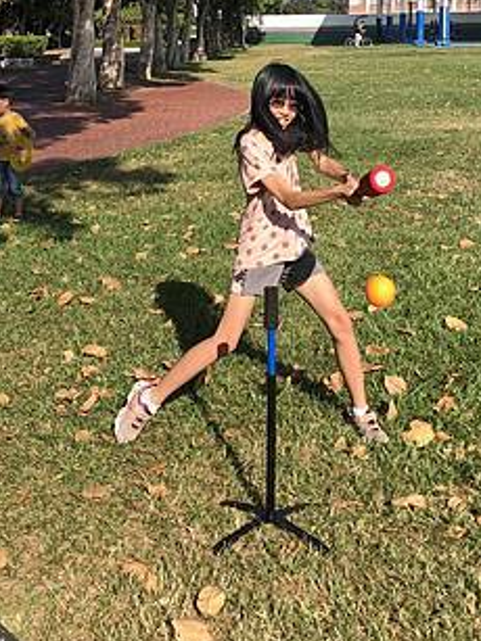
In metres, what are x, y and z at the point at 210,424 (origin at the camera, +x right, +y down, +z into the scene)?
(-0.14, 0.46, 4.47)

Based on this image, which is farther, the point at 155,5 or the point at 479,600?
the point at 155,5

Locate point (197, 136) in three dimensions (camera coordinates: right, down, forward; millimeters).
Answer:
(-697, -2992, 15636)

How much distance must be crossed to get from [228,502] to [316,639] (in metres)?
0.82

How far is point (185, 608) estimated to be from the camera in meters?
3.21

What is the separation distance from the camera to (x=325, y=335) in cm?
565

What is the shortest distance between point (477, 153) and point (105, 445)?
29.6ft

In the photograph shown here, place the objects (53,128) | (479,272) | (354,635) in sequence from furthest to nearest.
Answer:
(53,128)
(479,272)
(354,635)

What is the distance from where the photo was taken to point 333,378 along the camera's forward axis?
16.2 feet

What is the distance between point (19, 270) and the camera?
281 inches

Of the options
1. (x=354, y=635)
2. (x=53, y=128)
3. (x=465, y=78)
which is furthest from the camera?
(x=465, y=78)

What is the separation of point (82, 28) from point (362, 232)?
52.8 feet

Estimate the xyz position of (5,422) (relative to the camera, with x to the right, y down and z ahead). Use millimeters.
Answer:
(-1090, 468, 4595)

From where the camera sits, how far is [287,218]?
3.84 meters

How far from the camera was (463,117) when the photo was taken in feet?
54.3

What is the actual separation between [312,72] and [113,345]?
31208 mm

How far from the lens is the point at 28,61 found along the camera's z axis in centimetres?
4549

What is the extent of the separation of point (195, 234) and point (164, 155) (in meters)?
5.62

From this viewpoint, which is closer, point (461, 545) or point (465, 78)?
point (461, 545)

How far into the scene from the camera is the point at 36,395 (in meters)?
4.89

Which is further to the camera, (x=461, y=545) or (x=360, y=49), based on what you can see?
(x=360, y=49)

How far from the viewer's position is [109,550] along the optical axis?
3545 millimetres

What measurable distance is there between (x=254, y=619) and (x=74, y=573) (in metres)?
0.67
